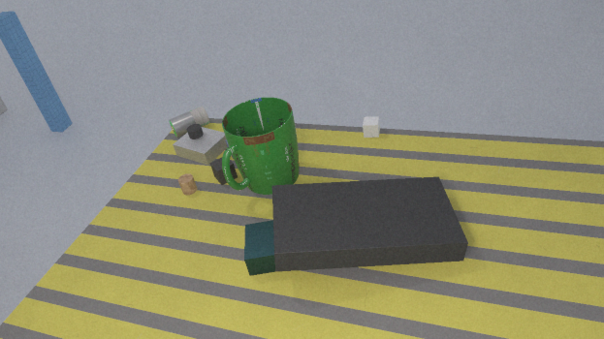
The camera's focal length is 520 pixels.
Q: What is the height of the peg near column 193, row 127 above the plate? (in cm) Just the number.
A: 1.4
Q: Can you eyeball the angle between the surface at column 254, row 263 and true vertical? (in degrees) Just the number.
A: 0
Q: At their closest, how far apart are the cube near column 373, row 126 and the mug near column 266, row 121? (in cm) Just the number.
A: 11.1
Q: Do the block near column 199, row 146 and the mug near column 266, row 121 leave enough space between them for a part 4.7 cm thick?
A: yes
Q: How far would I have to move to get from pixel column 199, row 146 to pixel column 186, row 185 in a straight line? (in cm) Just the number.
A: 8.7
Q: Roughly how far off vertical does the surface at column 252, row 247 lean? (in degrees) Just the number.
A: 90
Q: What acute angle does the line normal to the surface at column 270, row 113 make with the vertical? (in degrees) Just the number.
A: 88
